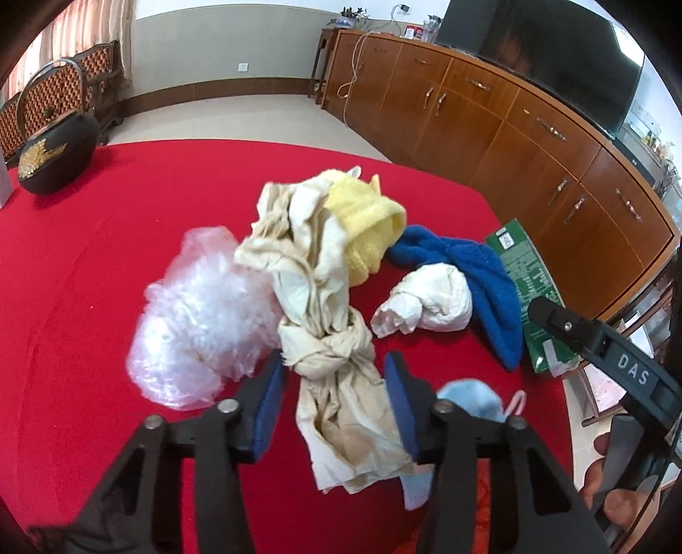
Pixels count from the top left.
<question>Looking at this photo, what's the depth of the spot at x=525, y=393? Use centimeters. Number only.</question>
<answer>14.6</answer>
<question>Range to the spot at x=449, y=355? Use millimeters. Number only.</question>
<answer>156</answer>
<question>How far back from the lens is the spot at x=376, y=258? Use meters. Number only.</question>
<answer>0.151</answer>
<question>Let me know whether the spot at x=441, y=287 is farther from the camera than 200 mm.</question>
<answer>no</answer>
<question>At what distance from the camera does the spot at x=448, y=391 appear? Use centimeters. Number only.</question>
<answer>10.9</answer>
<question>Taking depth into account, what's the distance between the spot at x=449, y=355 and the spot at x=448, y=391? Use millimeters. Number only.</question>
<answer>52</answer>
